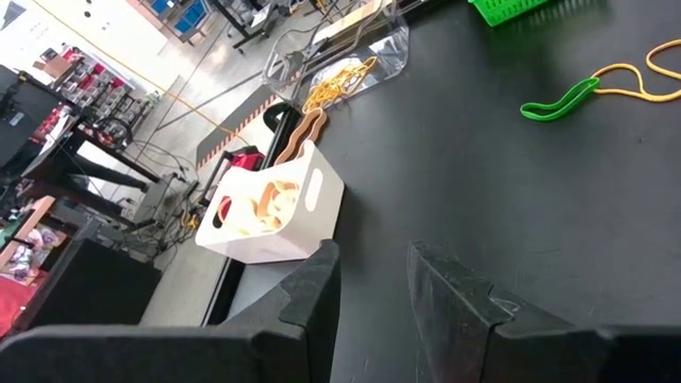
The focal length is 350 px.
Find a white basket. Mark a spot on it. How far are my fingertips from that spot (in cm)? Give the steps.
Where the fingertips would meet: pixel (375, 255), depth ≈ 11.0 cm
White basket: pixel (289, 244), depth ≈ 41.0 cm
Ahead = object depth - fingertip depth = 41.0 - 11.0 = 30.0 cm
Right of the fingertips ≈ -7.4 cm
Down from the fingertips ≈ 4.0 cm
Distance = √(ahead² + right² + down²) = √(30.0² + (-7.4)² + 4.0²) = 31.2 cm
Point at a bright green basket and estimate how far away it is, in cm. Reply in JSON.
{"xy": [497, 16], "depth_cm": 46.7}
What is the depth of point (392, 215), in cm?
40.6
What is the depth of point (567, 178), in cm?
30.6
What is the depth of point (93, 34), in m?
4.76
